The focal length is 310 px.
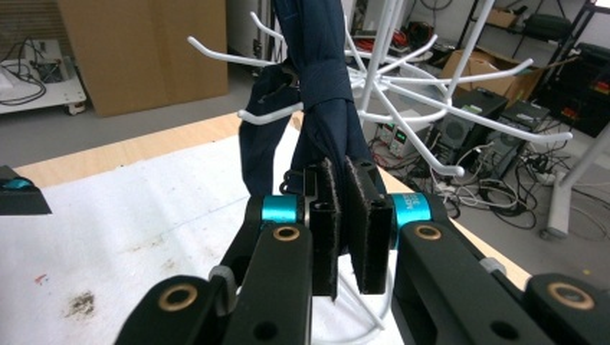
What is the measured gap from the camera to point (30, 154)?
1.373m

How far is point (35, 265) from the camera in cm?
29.2

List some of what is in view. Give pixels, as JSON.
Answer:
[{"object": "dark navy fabric band", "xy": [317, 86]}]

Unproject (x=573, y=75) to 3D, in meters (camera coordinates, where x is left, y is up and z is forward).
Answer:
(-1.822, 0.656, 2.106)

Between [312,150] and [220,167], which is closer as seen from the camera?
[312,150]

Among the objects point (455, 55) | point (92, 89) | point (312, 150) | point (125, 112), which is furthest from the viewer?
point (455, 55)

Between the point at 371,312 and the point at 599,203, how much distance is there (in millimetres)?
1907

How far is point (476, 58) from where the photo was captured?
240.0 centimetres

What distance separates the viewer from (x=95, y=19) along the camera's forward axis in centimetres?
138.7

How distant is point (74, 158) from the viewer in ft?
1.440

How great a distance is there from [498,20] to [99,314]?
3085 millimetres

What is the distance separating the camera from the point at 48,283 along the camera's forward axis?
279 mm

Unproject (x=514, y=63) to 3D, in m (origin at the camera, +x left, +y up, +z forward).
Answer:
(-1.550, 0.800, 2.293)

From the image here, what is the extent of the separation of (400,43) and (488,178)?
66.19 inches

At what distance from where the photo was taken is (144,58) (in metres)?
1.597

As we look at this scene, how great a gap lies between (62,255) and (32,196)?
10.3cm

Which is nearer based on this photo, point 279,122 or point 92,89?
point 279,122

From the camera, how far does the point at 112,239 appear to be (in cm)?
32.3
